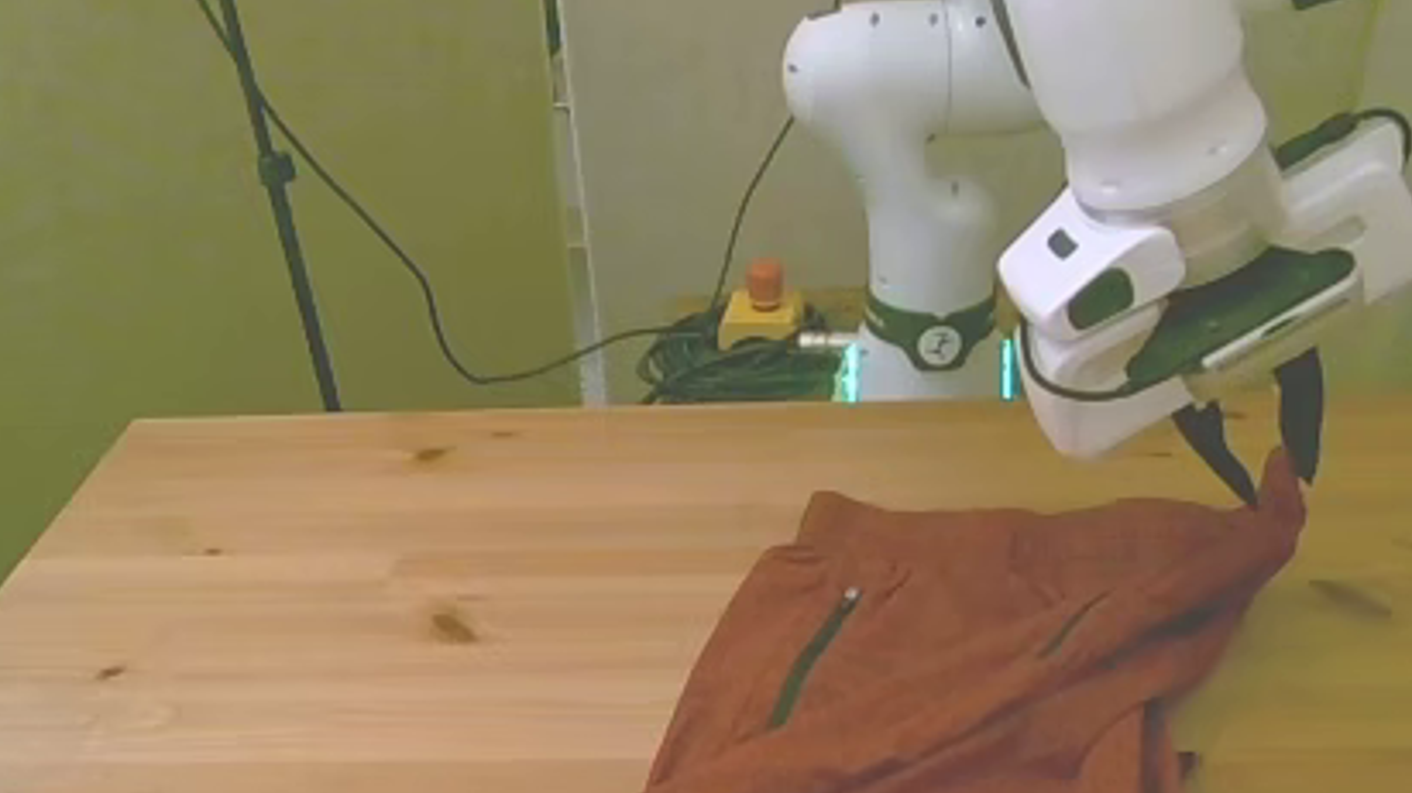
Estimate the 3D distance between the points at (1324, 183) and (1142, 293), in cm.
10.0
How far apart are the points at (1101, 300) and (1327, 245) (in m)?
0.120
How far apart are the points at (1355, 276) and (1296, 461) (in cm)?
11.1
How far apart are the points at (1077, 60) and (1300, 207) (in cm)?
14.8
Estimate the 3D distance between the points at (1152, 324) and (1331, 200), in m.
0.094
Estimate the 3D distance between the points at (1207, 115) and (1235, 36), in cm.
3.2
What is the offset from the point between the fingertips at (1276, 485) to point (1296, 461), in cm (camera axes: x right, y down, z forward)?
0.3, -1.2, -1.9
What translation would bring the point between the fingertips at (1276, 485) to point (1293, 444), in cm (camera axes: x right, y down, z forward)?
-0.3, -2.1, -2.9
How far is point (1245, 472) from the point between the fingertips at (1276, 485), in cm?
3.6
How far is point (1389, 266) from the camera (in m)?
0.643
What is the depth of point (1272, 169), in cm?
58.8
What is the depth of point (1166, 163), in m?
0.565
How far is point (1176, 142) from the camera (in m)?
0.560
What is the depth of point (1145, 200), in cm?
57.7
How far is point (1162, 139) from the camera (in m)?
0.558
